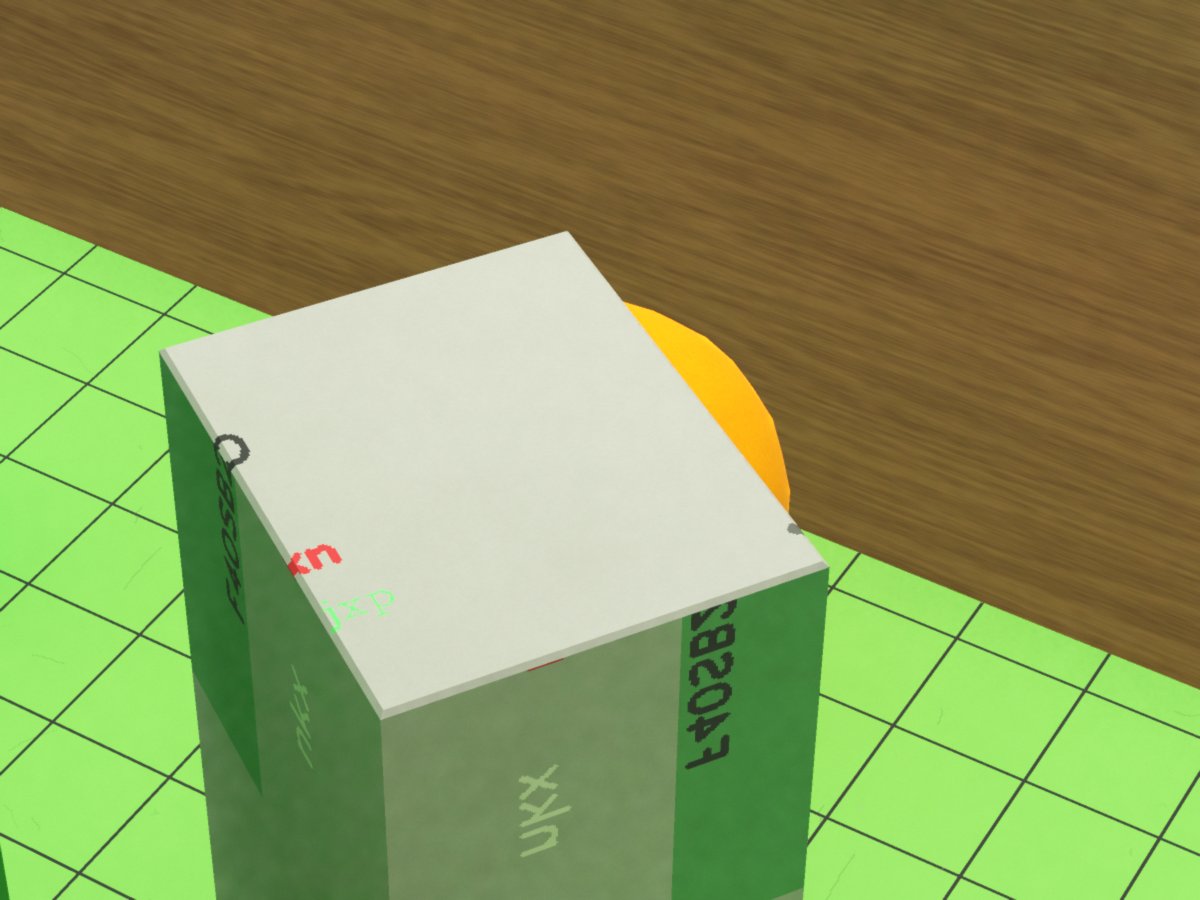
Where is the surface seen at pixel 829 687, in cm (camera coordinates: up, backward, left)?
(-4.6, -62.2, -4.4)

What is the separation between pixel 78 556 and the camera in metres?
0.647

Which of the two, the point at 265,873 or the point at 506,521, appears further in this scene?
the point at 265,873

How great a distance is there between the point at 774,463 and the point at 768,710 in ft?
0.444

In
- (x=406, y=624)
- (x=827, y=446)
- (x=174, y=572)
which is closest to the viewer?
(x=406, y=624)

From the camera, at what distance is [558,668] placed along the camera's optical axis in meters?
0.436

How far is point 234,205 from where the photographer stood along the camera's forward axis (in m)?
0.897

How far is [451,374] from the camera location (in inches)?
18.80

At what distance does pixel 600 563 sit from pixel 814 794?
0.545 ft

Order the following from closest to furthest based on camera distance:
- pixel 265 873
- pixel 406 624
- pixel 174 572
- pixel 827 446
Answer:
pixel 406 624
pixel 265 873
pixel 174 572
pixel 827 446

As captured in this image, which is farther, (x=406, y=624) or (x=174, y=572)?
(x=174, y=572)

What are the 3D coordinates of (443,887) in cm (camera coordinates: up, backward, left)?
(-6.2, -45.4, 2.2)

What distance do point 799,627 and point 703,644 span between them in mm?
16

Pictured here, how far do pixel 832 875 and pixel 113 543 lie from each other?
16.5 centimetres

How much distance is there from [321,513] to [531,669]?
42 millimetres

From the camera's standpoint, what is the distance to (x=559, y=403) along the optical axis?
0.473 metres

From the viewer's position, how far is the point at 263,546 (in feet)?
1.501

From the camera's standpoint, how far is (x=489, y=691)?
0.432 m

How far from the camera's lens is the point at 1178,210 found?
0.726 metres

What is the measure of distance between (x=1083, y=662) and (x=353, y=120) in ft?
0.996

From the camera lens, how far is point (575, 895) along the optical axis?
469 millimetres

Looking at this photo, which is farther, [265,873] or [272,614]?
[265,873]

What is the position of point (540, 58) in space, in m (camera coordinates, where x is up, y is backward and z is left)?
(0.097, -0.803, 0.015)
